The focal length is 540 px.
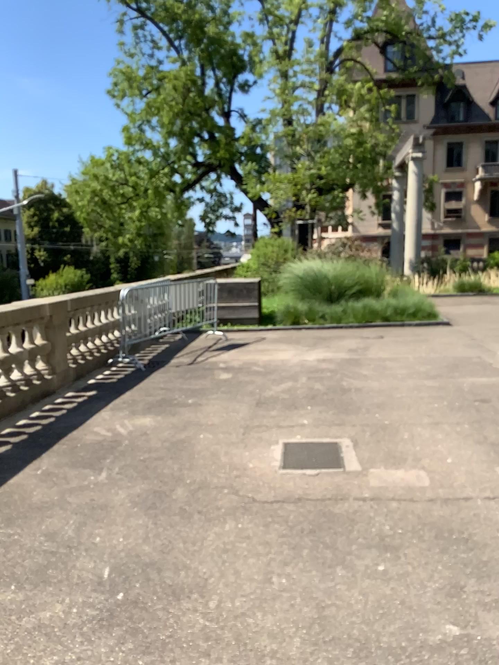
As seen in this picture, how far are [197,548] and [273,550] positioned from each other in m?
0.39

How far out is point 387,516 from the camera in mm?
2998

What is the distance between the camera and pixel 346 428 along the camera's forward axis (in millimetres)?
4422

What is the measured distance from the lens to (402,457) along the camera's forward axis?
376 centimetres

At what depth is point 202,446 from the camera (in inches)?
167

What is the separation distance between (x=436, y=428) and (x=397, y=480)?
981 mm

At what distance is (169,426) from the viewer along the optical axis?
4809mm

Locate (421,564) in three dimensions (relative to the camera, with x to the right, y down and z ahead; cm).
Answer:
(81, 112, 255)

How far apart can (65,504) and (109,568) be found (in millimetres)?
877

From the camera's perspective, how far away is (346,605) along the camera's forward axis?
229cm

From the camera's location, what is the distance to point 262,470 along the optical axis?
374 cm

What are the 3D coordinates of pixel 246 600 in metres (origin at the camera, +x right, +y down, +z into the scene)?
(-0.01, 1.19, 2.36)

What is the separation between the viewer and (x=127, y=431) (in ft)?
15.6

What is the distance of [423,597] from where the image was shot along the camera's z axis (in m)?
2.31

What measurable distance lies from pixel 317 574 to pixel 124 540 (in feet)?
3.47

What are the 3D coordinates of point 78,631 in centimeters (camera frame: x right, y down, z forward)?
(-70, 125, 222)
